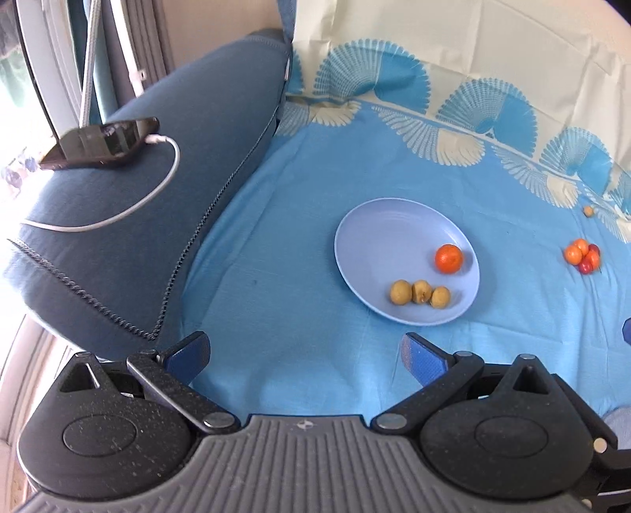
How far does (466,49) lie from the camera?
429 millimetres

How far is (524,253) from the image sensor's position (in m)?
0.387

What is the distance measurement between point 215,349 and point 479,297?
33.5cm

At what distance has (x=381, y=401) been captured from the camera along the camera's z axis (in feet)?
0.888

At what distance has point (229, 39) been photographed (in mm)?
679

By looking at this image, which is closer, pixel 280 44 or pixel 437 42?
pixel 437 42

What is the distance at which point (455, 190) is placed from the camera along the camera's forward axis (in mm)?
459

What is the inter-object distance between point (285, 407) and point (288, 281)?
14.6 cm

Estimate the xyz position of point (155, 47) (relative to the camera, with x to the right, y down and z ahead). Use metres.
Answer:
(-0.477, -0.675, 0.632)

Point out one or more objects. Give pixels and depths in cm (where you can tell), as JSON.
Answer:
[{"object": "phone", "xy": [98, 143], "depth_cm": 23.6}, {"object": "orange fruit", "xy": [448, 259], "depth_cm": 34.2}, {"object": "white cable", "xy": [132, 209]}, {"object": "pale blue plate", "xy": [378, 229], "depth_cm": 39.1}, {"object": "dark blue cushion", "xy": [157, 205], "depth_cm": 25.8}]

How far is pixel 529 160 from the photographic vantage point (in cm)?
53.5

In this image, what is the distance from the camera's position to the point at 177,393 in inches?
2.73

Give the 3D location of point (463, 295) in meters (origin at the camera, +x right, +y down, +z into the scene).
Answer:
(0.194, 0.039, 0.331)

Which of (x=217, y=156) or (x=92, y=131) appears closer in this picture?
(x=92, y=131)

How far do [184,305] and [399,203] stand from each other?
320 millimetres

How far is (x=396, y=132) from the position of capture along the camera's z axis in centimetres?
52.1

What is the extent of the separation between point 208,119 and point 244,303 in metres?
0.241

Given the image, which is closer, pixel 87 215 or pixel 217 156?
pixel 87 215
